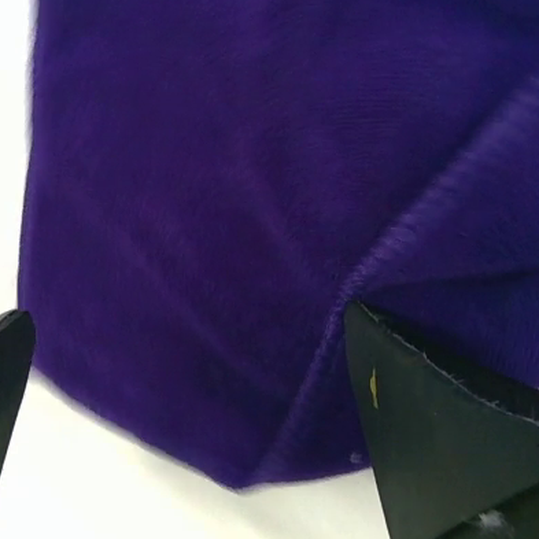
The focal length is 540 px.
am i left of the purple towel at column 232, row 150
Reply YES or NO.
YES
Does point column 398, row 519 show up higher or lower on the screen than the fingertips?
lower
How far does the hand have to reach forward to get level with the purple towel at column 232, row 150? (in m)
about 0.035 m
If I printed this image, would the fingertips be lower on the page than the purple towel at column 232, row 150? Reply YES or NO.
YES
